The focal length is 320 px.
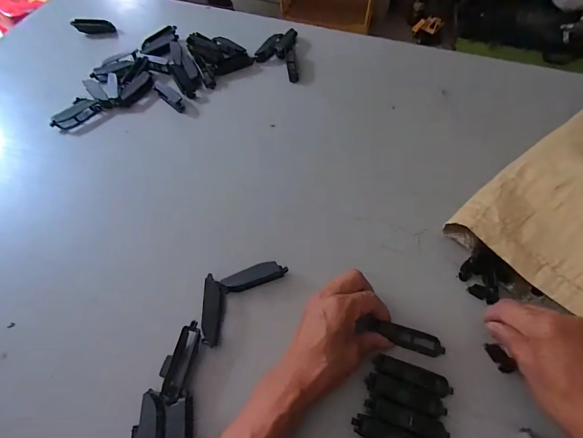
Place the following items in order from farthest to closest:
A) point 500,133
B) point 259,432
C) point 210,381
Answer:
point 500,133
point 210,381
point 259,432

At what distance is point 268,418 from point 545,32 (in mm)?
1725

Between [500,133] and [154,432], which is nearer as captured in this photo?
[154,432]

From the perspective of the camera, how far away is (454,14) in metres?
1.403

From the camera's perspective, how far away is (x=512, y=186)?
363 millimetres

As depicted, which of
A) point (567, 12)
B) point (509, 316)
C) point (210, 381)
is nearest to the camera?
point (509, 316)

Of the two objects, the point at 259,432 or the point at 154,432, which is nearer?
the point at 259,432

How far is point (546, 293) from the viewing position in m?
0.306

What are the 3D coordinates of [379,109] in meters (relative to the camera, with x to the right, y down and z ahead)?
(0.134, -0.168, 0.491)

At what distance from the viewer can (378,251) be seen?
0.394 m

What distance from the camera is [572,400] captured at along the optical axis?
0.757 ft

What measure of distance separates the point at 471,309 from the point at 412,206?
14.1 centimetres

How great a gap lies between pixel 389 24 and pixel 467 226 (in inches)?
64.22

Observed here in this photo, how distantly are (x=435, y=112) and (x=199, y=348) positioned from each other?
46.2 centimetres

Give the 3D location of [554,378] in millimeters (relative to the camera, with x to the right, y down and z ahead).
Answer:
(198, 119, 241)

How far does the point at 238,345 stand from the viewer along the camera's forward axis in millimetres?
345

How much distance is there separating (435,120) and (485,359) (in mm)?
335

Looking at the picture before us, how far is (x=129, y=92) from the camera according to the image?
1.674 feet

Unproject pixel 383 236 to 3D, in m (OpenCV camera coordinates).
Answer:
(0.115, 0.022, 0.401)

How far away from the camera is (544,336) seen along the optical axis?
0.252 meters

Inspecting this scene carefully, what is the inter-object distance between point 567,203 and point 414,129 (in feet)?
0.707

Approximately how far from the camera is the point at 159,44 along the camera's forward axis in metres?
0.566

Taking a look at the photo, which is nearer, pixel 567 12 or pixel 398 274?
pixel 398 274
